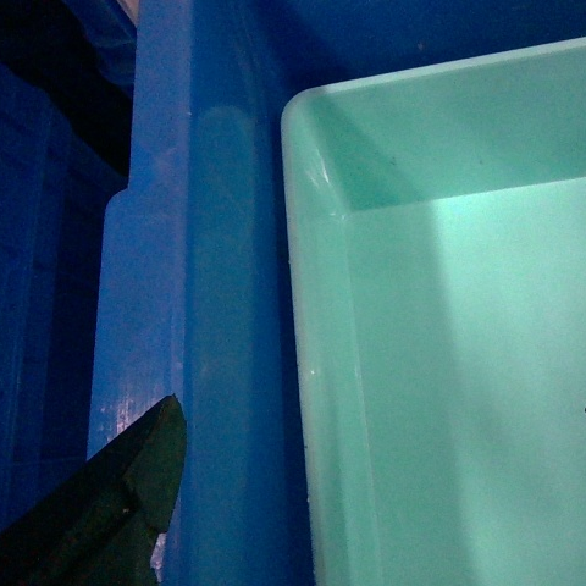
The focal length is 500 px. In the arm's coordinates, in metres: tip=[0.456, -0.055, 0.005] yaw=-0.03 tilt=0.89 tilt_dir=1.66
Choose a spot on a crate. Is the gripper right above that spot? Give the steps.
Crate: pixel (215, 307)
Spot straight below the gripper: (418, 454)
Error right in the picture ≈ -0.044 m
Error up in the picture ≈ 0.030 m
Picture right, in the arm's axes = (cos(yaw), sin(yaw)) = (cos(-0.03), sin(-0.03)) = (1.000, -0.030)
Picture up, in the arm's axes = (-sin(yaw), cos(yaw)) = (0.030, 1.000)
Move = error right × picture right + error up × picture up = -0.044 × (1.000, -0.030) + 0.030 × (0.030, 1.000) = (-0.043, 0.031) m
Target = tip + move = (0.456, -0.055) + (-0.043, 0.031) = (0.413, -0.024) m
Distance to move = √((-0.043)² + 0.031²) = 0.053 m
Lined up (within 0.02 m)? 0.053 ≥ 0.02, so no
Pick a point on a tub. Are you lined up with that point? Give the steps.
Tub: pixel (531, 307)
Spot straight below the gripper: (418, 454)
Error right in the picture ≈ 0.058 m
Error up in the picture ≈ 0.066 m
Picture right, in the arm's axes = (cos(yaw), sin(yaw)) = (cos(-0.03), sin(-0.03)) = (1.000, -0.030)
Picture up, in the arm's axes = (-sin(yaw), cos(yaw)) = (0.030, 1.000)
Move = error right × picture right + error up × picture up = 0.058 × (1.000, -0.030) + 0.066 × (0.030, 1.000) = (0.060, 0.064) m
Target = tip + move = (0.456, -0.055) + (0.060, 0.064) = (0.516, 0.009) m
Distance to move = √(0.060² + 0.064²) = 0.088 m
Lined up (within 0.02 m)? 0.088 ≥ 0.02, so no
